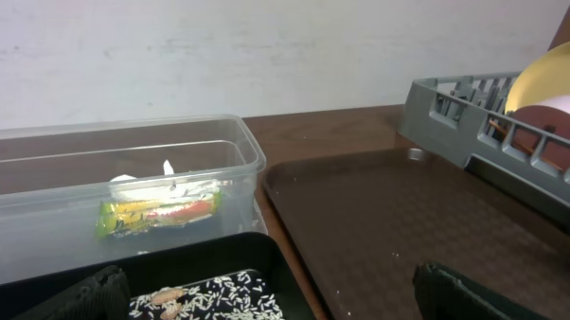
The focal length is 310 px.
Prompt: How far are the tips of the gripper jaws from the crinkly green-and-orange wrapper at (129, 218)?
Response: approx. 0.201 m

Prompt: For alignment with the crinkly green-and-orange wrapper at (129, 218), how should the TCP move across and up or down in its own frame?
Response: 0.118 m to the left, 0.077 m down

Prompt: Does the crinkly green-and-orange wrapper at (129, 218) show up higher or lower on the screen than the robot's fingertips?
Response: higher

